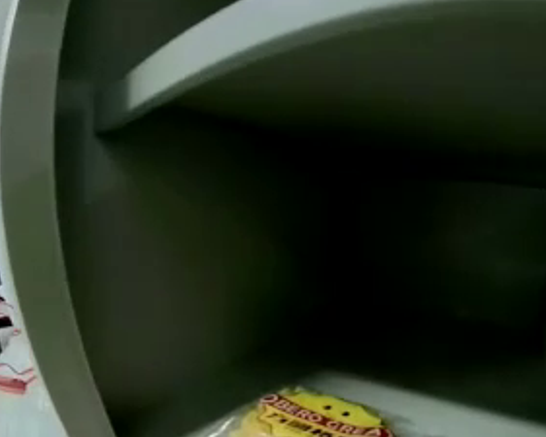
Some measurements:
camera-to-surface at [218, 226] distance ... 9.7 inches
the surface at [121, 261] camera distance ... 7.3 inches
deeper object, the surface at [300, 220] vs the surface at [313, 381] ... The surface at [300, 220]
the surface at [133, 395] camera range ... 7.1 inches
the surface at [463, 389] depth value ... 7.1 inches
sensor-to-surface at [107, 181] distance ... 7.1 inches
